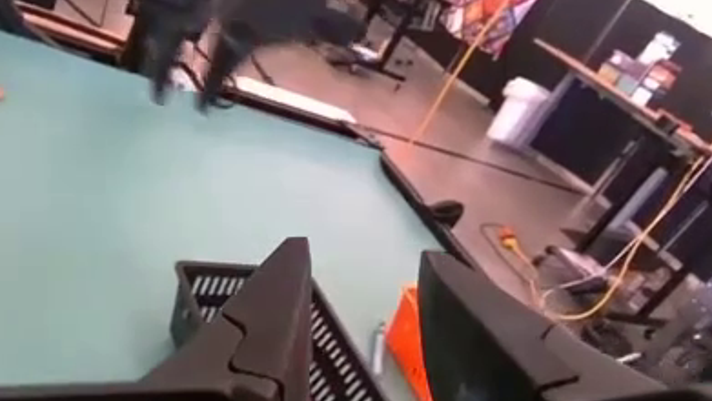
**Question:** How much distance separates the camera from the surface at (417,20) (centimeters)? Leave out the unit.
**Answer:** 487.4

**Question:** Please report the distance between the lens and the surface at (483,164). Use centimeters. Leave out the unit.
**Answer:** 454.3

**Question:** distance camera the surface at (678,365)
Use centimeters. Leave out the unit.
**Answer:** 305.3

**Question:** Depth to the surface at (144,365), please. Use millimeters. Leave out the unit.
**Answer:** 362

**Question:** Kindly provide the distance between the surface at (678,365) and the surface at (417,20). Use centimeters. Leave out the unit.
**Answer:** 313.0

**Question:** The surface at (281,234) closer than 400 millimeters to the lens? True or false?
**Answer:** False

